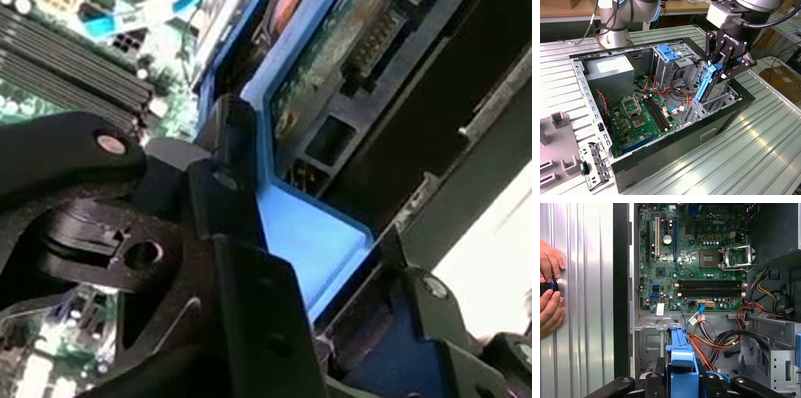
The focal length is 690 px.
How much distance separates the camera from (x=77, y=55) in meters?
0.351

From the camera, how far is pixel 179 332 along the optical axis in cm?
9.5

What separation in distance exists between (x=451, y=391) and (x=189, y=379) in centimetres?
3.8

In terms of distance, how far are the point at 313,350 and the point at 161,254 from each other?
37 mm

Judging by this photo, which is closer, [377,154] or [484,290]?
[377,154]

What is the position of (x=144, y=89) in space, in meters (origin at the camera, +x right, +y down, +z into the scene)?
(-0.064, -0.057, 0.360)

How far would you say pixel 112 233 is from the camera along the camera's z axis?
10.6 cm

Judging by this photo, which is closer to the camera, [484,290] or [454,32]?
[454,32]

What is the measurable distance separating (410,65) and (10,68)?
10.82 inches

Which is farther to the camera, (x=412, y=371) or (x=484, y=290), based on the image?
(x=484, y=290)

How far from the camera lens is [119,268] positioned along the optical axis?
109 millimetres

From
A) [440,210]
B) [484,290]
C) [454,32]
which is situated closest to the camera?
[454,32]

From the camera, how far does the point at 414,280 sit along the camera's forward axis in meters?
0.130

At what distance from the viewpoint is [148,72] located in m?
0.356

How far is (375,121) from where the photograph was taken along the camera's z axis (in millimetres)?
138

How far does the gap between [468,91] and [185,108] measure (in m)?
0.251

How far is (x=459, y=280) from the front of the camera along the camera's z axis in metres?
0.462

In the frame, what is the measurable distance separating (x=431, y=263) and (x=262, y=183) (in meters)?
0.120

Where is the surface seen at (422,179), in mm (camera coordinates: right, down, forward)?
(32, -4, 142)

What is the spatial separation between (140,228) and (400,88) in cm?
5.9

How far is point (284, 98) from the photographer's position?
156 millimetres

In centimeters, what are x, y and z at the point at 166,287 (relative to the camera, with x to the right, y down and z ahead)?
(-1.6, 1.5, 11.3)

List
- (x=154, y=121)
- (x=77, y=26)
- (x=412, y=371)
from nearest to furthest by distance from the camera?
(x=412, y=371) → (x=77, y=26) → (x=154, y=121)
